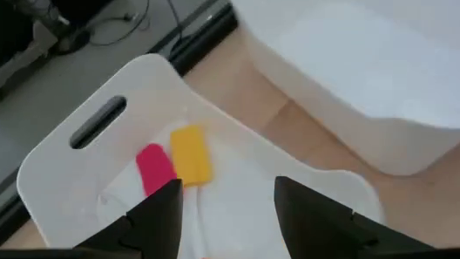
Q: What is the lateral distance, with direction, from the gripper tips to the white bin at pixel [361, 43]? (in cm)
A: 13.8 centimeters right
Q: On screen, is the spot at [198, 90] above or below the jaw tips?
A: above
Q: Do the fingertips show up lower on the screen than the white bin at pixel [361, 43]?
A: yes
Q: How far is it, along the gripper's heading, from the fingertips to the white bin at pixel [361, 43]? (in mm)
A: 177 millimeters
